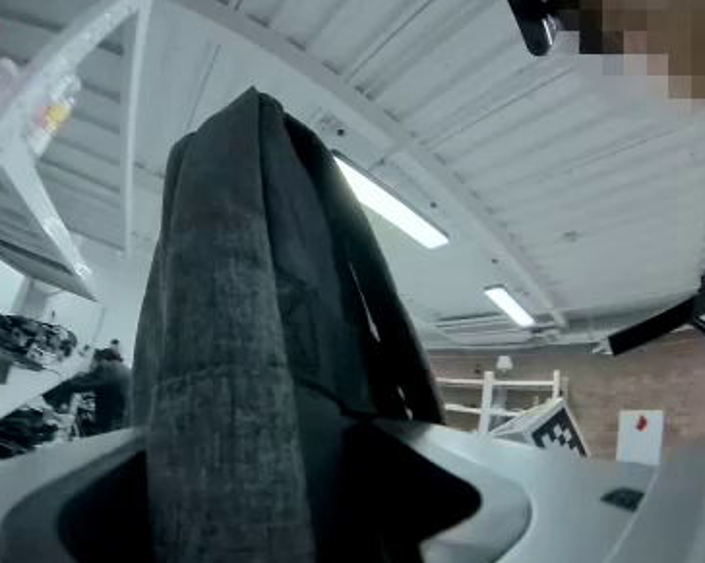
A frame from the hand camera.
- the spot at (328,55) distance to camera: 1.37 m
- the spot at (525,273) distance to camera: 2.90 m
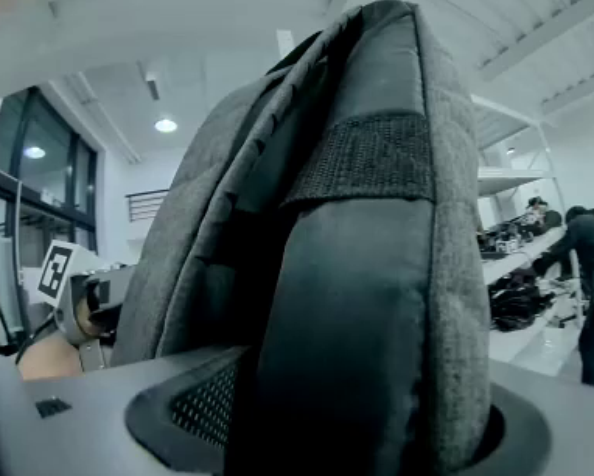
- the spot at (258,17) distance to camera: 1.24 m
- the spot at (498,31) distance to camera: 1.12 m
